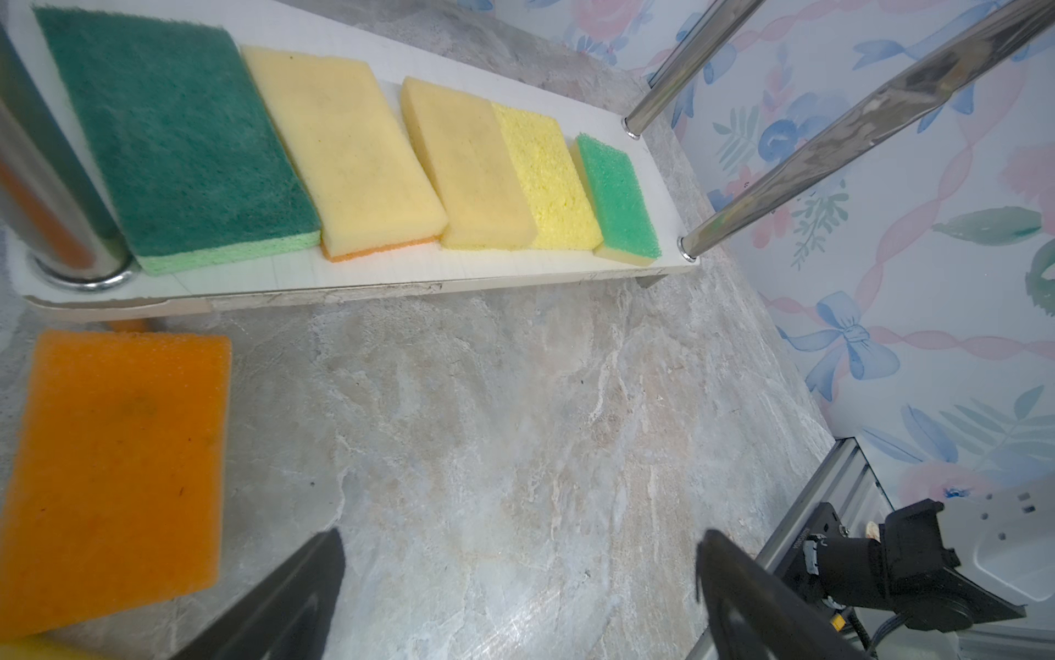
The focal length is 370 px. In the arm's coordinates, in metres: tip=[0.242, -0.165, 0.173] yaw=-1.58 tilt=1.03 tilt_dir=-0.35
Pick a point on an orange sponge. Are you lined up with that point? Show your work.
Orange sponge: pixel (114, 457)
Where the gripper would land if lowered vertically: (379, 549)
Error right in the image ≈ -0.126 m
Error up in the image ≈ 0.036 m
Image right, in the arm's axes = (cos(yaw), sin(yaw)) = (cos(-1.58), sin(-1.58)) = (-0.009, -1.000)
Image up, in the arm's axes = (-sin(yaw), cos(yaw)) = (1.000, -0.009)
Move = error right × image right + error up × image up = -0.126 × (-0.009, -1.000) + 0.036 × (1.000, -0.009) = (0.037, 0.126) m
Goal = tip + move = (0.242, -0.165) + (0.037, 0.126) = (0.279, -0.039) m
Length of the move = √(0.037² + 0.126²) = 0.131 m
Lined up (within 0.02 m)? 0.131 ≥ 0.02, so no
